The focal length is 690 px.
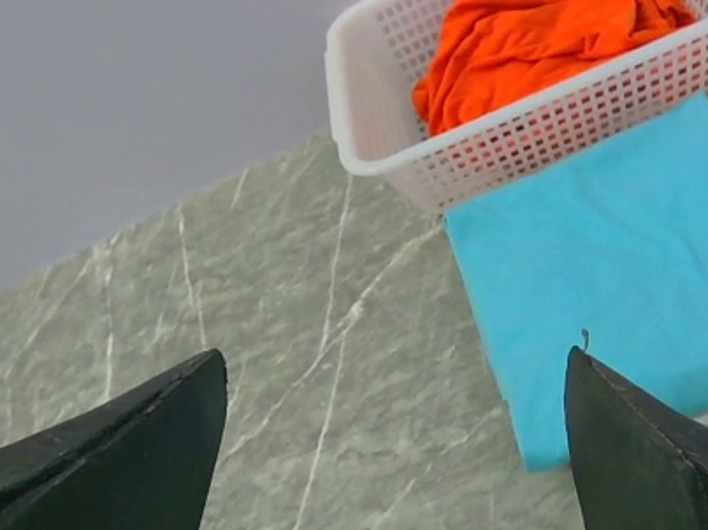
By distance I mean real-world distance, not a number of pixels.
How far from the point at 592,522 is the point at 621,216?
36.8 centimetres

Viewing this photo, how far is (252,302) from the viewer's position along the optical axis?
0.656 metres

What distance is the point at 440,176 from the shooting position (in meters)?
0.539

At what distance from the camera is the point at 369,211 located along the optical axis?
65.9 centimetres

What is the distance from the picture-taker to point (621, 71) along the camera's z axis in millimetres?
466

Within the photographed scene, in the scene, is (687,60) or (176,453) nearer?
(176,453)

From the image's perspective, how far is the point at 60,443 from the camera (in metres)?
0.098

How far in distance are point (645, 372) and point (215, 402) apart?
304 millimetres

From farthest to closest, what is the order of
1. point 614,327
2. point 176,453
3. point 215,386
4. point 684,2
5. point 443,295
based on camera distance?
point 684,2 → point 443,295 → point 614,327 → point 215,386 → point 176,453

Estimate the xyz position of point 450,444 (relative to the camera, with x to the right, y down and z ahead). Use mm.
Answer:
(66, 124, 467)

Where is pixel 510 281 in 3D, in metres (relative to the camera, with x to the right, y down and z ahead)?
(0.108, 0.012, 0.469)

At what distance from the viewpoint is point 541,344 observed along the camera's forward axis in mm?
427

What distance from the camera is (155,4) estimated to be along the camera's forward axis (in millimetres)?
676

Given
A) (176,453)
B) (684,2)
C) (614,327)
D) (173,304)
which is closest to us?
(176,453)

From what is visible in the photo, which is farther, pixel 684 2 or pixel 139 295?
pixel 139 295

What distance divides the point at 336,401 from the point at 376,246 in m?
0.153

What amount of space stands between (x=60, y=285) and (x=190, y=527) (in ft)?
2.535

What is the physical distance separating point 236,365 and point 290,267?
0.108 metres

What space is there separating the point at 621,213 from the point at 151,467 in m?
0.408

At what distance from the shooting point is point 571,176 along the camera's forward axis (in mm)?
494

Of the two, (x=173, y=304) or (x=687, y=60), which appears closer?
(x=687, y=60)

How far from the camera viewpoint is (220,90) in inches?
29.24

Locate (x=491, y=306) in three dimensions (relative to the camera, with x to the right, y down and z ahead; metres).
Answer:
(0.094, 0.028, 0.467)
